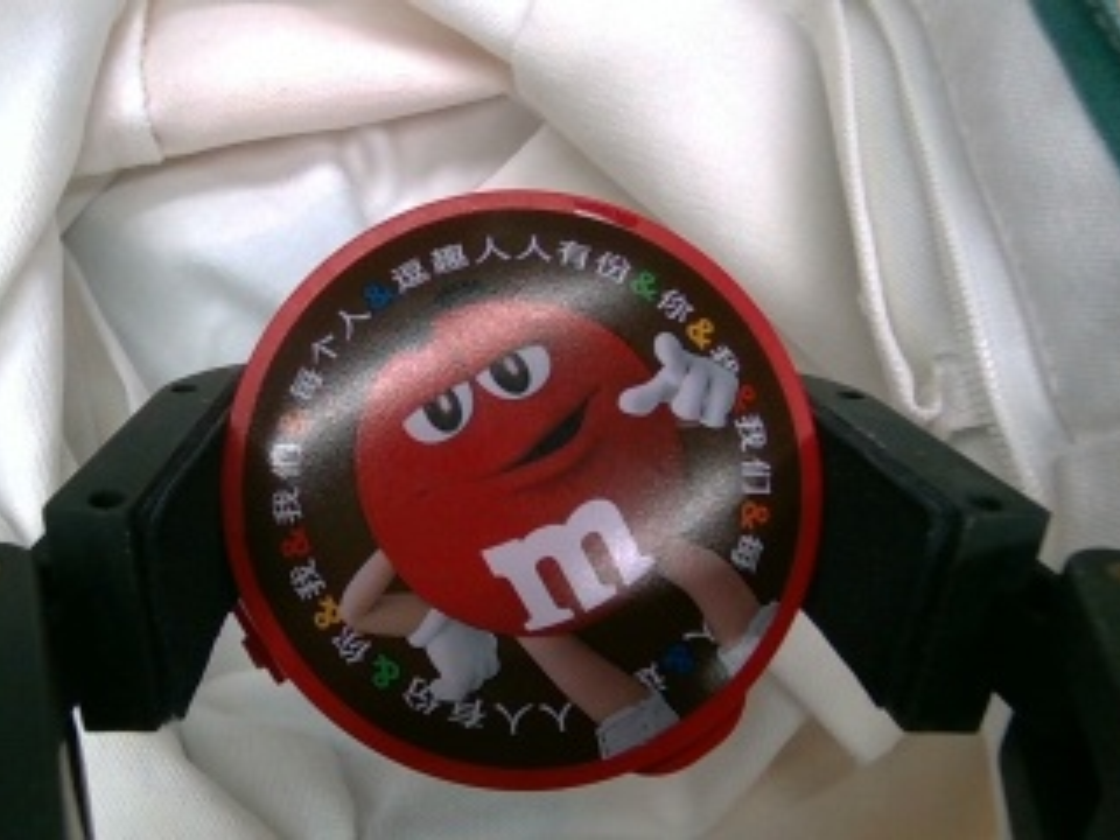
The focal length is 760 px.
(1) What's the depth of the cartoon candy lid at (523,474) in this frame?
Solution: 8.0 cm
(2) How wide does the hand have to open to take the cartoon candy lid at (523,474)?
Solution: 6.3 cm
